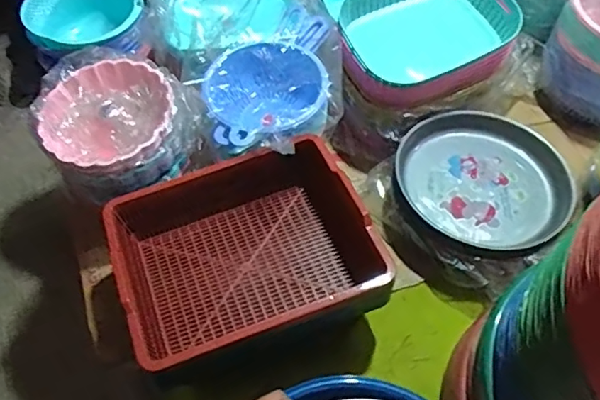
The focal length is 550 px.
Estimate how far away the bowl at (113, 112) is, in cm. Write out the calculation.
Opposite edges: (36, 113), (173, 113)
Real span: about 23.7 cm
Span in the image = 173 - 36 = 137 px
Distance = focal length * real span / span in the image = 550 * 23.7 / 137 = 95.1 cm
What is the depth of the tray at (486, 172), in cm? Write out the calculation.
Opposite edges: (396, 181), (574, 181)
Real span: about 32.0 cm
Span in the image = 574 - 396 = 178 px
Distance = focal length * real span / span in the image = 550 * 32.0 / 178 = 98.9 cm
